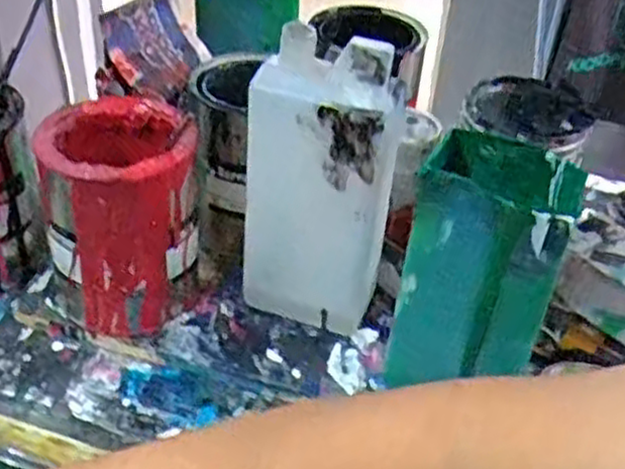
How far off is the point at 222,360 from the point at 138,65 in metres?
0.245

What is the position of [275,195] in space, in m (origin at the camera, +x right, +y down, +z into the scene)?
(-0.027, -0.028, 0.551)

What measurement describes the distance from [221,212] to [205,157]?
0.048 meters

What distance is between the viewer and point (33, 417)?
1.777ft

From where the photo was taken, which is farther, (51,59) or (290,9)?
(51,59)

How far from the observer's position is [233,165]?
60.6 centimetres

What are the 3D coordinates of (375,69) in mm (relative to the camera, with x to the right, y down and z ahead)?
(39, -104, 489)

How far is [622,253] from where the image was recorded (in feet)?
1.964

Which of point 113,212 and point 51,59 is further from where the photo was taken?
point 51,59

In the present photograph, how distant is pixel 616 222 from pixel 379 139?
251 millimetres

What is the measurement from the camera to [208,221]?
649 millimetres

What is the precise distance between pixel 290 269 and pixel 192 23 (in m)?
0.241

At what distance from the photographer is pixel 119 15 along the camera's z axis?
0.625 meters

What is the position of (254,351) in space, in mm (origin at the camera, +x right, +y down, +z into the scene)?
(-43, 87, 578)

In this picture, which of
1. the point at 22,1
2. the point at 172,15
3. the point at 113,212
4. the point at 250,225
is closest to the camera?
the point at 113,212

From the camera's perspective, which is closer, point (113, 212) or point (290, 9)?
point (113, 212)

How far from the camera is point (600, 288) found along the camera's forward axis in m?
0.608

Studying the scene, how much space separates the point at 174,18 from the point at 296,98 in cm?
21.8

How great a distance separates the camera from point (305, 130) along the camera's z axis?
0.505 meters

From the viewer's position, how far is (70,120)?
21.21 inches

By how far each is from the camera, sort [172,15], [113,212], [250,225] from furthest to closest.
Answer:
[172,15], [250,225], [113,212]

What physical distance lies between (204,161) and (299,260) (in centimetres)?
13.0

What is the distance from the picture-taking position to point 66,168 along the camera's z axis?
0.504m
